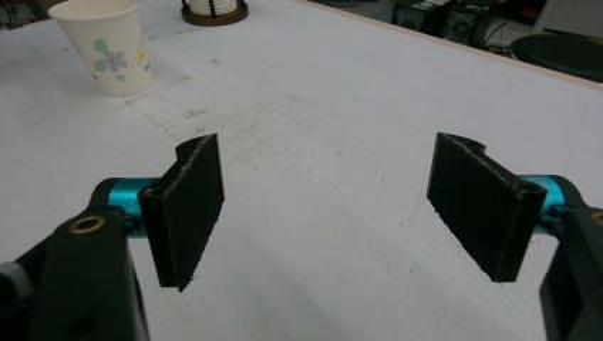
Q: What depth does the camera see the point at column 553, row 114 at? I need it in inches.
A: 11.9 in
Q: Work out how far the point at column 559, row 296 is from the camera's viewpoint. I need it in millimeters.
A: 68 mm
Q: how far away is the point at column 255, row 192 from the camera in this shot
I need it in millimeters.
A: 227 mm
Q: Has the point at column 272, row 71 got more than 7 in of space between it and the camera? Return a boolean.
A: True
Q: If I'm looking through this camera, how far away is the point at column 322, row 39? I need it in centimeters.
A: 43.3 cm
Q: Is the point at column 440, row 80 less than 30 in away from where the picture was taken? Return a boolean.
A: True
